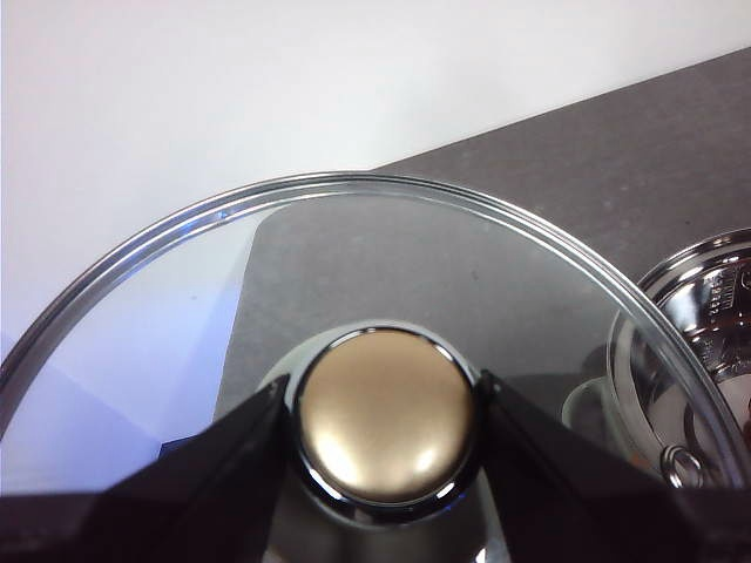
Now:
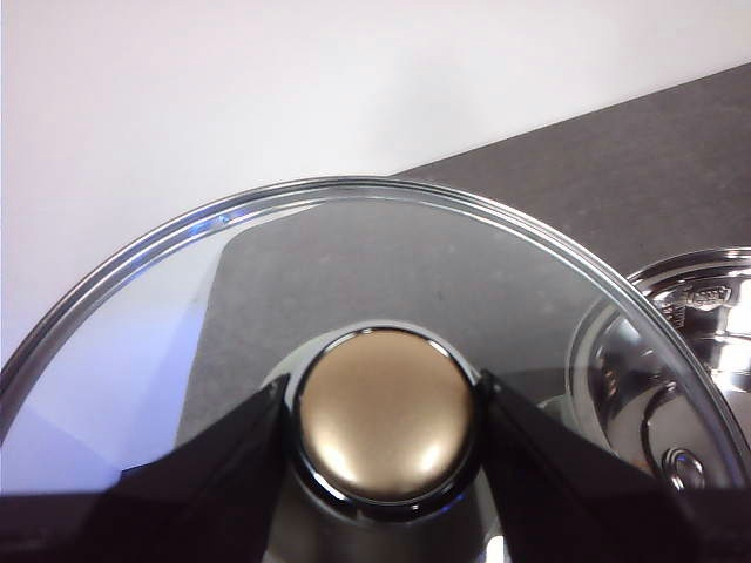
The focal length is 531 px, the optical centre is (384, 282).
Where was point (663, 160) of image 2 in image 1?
[712, 133]
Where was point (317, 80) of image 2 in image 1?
[351, 56]
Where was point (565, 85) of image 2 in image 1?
[608, 55]
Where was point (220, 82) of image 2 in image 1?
[254, 61]
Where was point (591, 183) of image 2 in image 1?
[635, 158]
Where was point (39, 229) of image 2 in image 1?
[83, 209]
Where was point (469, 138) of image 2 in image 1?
[507, 113]
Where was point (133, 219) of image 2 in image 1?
[172, 199]
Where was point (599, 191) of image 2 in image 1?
[643, 166]
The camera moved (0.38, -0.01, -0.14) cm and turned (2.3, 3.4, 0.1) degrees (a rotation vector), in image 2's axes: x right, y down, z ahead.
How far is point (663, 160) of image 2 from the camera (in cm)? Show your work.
Same point in image 1: (712, 133)
Lens distortion: small
Without the rotation = (712, 133) rotated by (-2.3, -3.4, -0.1) degrees = (667, 160)
Shift in x = 667 − 663 = 4 px, too small to triangulate
Estimated depth ≈ 70.5 cm
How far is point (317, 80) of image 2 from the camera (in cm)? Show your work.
Same point in image 1: (351, 56)
Lens distortion: small
Without the rotation = (351, 56) rotated by (-2.3, -3.4, -0.1) degrees = (320, 80)
Shift in x = 320 − 317 = 3 px, too small to triangulate
Estimated depth ≈ 73.2 cm
